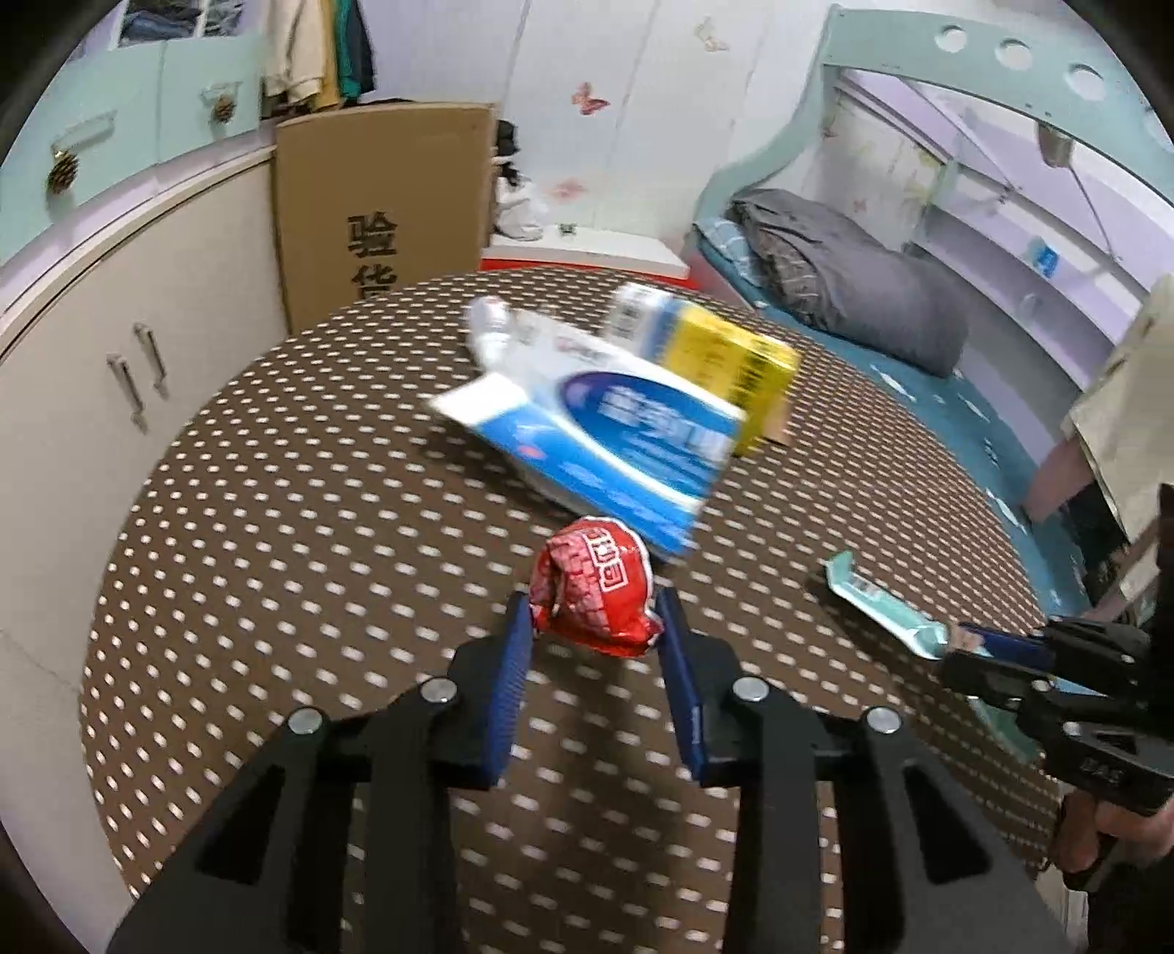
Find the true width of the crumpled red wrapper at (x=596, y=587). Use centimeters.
3.3 centimeters
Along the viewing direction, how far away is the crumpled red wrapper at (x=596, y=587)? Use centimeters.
10.8 centimeters
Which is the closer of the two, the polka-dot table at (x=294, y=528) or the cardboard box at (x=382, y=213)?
the polka-dot table
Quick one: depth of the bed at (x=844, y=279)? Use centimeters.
105.1 centimeters
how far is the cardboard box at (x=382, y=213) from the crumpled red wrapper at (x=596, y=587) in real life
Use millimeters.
926 millimeters
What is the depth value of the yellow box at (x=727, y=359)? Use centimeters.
20.4 centimeters
